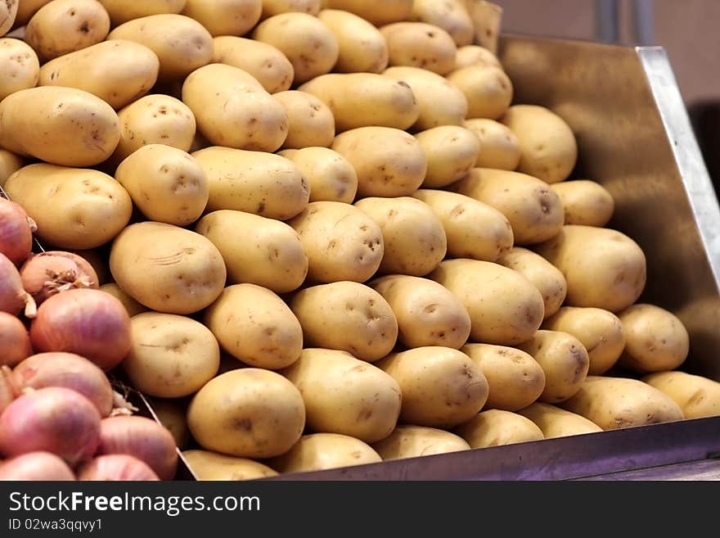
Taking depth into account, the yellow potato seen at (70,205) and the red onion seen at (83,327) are 5 inches apart.
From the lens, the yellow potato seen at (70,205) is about 42 inches away.
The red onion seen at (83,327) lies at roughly 38 inches from the camera.
